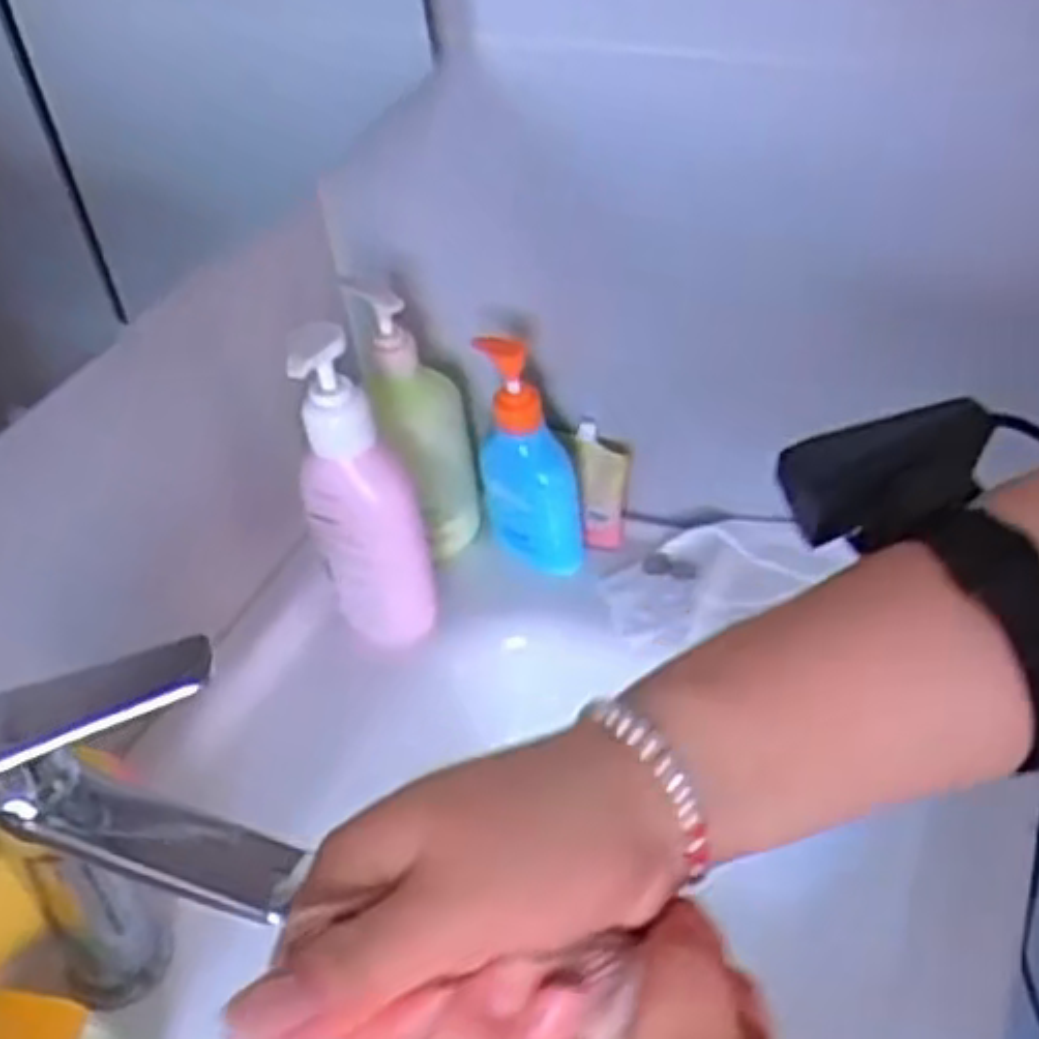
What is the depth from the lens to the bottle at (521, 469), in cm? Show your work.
Edge pixels: (520, 338), (538, 570)
Real size parallel to the image plane: about 15.7 cm
Size in the image = sqrt((538 - 520)^2 + (570 - 338)^2) = 233 px
Focal length: about 1270 px
Depth = focal length * real size / size in the image = 1270 * 15.7 / 233 = 85.6 cm
